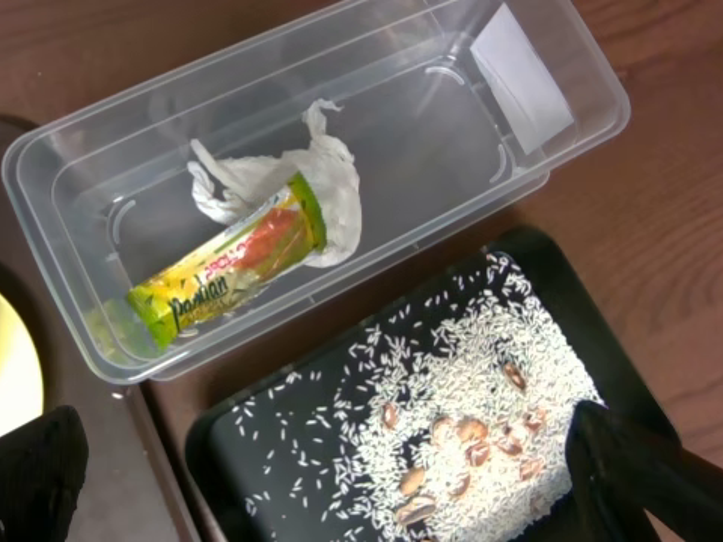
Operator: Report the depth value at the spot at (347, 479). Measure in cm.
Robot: Approximately 32.1 cm
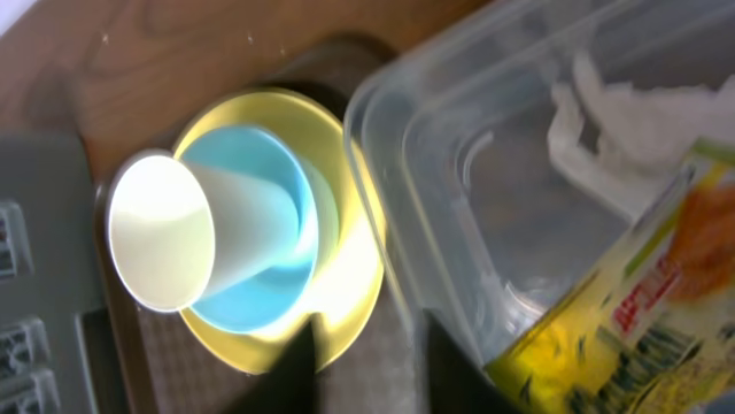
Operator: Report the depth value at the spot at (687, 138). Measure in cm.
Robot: Approximately 14.7 cm
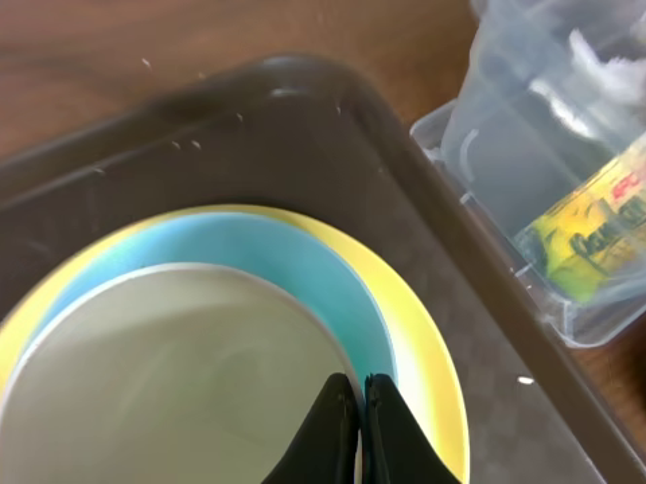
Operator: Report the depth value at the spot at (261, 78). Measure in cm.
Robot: Approximately 24.6 cm
